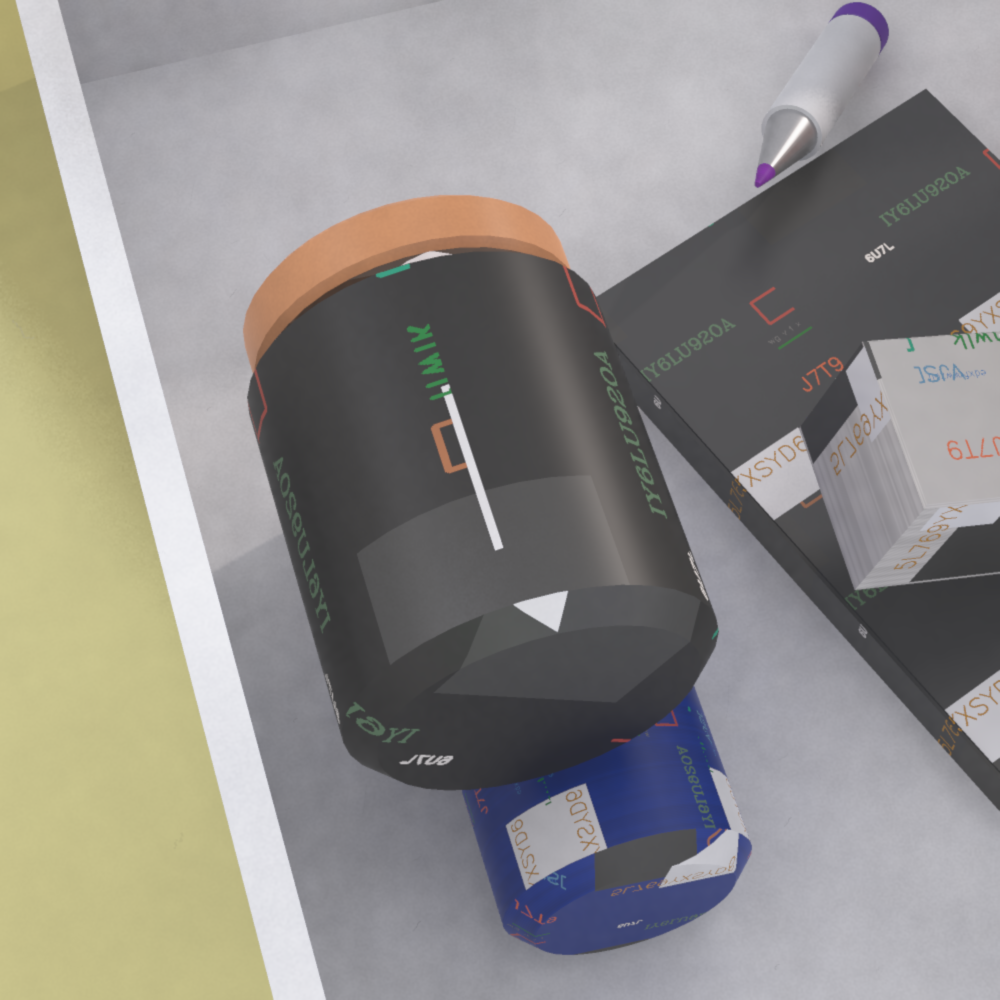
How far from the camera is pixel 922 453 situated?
58.4 cm

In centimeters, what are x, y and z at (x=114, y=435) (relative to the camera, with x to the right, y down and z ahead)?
(-10.5, -1.8, 69.7)

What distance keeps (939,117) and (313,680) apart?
0.24 m

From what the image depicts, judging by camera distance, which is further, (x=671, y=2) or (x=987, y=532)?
(x=671, y=2)

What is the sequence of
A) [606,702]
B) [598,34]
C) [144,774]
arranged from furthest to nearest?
[598,34] > [144,774] > [606,702]

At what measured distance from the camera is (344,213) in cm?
72.8

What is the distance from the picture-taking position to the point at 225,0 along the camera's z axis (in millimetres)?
737

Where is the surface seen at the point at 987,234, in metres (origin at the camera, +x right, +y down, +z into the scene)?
(0.135, -0.073, 0.706)

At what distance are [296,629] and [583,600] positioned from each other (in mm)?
169

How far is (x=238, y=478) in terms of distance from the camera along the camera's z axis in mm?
687

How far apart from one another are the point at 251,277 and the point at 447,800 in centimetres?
16.7

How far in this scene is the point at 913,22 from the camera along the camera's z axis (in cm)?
76.1

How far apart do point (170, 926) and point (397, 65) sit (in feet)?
0.88

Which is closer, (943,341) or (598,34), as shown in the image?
(943,341)

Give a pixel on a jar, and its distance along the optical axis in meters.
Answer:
(469,497), 0.521 meters

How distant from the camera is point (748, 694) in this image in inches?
25.84

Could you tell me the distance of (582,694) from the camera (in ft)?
1.78

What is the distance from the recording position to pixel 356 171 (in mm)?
735
